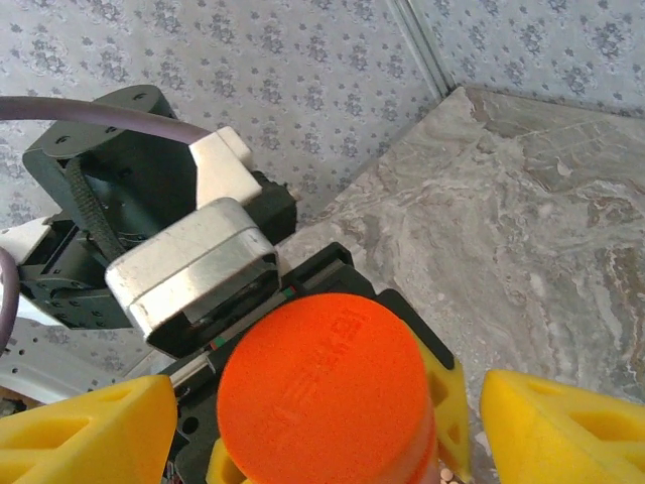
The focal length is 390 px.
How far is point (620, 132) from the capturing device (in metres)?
0.504

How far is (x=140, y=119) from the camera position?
0.137m

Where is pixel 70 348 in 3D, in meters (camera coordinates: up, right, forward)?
(-0.217, -0.520, 0.799)

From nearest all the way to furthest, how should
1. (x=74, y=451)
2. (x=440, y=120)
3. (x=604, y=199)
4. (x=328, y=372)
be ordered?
(x=74, y=451) < (x=328, y=372) < (x=604, y=199) < (x=440, y=120)

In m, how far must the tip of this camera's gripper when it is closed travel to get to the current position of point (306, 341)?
0.013

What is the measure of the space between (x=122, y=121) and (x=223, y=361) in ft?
0.308

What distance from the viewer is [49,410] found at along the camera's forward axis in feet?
0.239

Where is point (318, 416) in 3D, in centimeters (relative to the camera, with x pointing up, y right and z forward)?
(-3.7, -0.1, 8.3)

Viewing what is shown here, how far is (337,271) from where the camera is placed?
171 mm

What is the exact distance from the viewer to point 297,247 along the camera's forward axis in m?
0.775

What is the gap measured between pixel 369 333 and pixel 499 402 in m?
0.032

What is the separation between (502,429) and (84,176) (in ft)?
0.576

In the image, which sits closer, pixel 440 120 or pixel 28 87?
pixel 28 87

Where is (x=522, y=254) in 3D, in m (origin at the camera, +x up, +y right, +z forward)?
(-0.015, 0.243, 0.478)

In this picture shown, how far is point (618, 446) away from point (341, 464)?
0.046 m

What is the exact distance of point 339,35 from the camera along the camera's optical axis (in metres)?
0.733

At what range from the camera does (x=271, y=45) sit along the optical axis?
2.287ft

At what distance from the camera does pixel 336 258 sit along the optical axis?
180 millimetres

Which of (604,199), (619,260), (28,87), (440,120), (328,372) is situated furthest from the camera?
(440,120)

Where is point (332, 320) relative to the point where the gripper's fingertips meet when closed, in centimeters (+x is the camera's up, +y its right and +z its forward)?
(1.6, 0.1, 0.6)

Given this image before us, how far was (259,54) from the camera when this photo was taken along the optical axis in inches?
27.43

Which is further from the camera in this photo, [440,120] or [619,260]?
[440,120]

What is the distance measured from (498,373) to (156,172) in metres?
0.158

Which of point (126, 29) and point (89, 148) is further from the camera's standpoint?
point (126, 29)

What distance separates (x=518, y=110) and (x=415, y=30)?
0.893 feet

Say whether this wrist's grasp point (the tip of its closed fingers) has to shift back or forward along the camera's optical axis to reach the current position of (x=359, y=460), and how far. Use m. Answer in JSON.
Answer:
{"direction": "back", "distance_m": 0.017}

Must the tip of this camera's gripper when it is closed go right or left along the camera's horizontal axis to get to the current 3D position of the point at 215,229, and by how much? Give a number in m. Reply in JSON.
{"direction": "left", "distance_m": 0.030}
